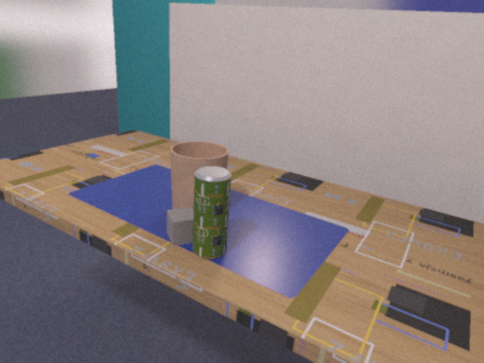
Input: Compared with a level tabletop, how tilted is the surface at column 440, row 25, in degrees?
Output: 90
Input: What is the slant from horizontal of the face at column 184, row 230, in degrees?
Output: 90
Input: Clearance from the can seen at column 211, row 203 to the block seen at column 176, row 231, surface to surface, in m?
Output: 0.006
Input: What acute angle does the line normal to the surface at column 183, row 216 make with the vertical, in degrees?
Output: 1
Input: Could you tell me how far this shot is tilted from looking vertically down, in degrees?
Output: 68
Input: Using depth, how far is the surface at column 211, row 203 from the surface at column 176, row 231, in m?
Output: 0.096
